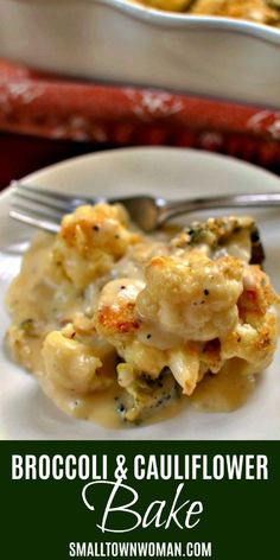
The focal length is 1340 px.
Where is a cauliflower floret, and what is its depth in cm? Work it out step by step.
Pixel: (192, 296)
Edges: (137, 299), (241, 292)
Size in pixels = √((241 - 137)² + (299 - 292)²) = 104 px
Actual size ≈ 4.0 cm
Depth = focal length × actual size / size in pixels = 1340 × 4.0 / 104 = 51.5 cm
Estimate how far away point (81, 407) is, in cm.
52.0
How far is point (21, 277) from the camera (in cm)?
57.9
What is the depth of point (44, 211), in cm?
61.3
